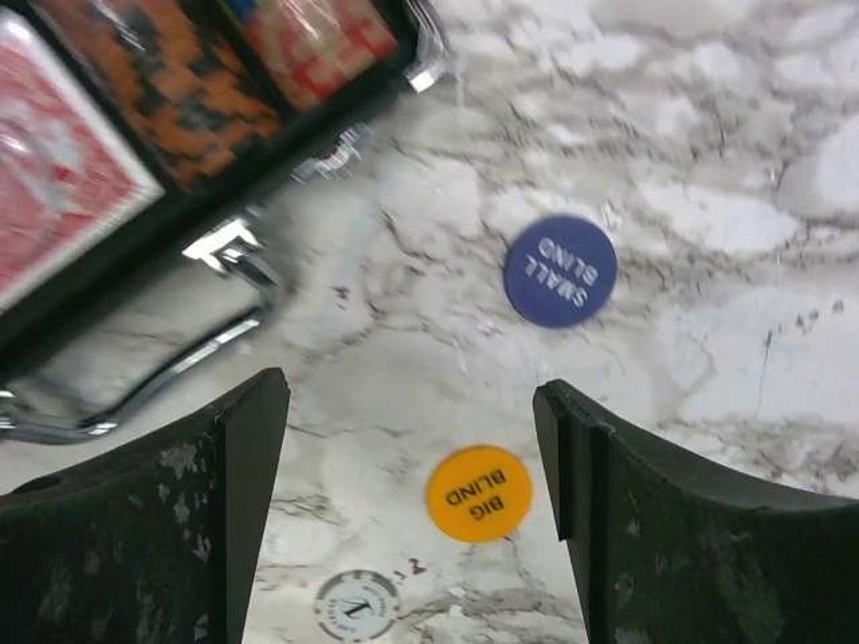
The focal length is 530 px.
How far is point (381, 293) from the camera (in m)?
0.216
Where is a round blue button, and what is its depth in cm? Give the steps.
Location: (561, 262)
Edge pixels: (505, 271), (616, 271)
Size in the image = 616 - 505 = 111 px
Real size: about 4.8 cm
Depth = focal length * real size / size in the image = 530 * 4.8 / 111 = 22.9 cm
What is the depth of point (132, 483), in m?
0.079
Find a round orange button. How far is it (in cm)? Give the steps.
Location: (478, 490)
Edge pixels: (429, 507), (530, 481)
Size in the image = sqrt((530 - 429)^2 + (507 - 481)^2) = 104 px
Real size: about 4.8 cm
Depth = focal length * real size / size in the image = 530 * 4.8 / 104 = 24.5 cm
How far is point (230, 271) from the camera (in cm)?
17.8
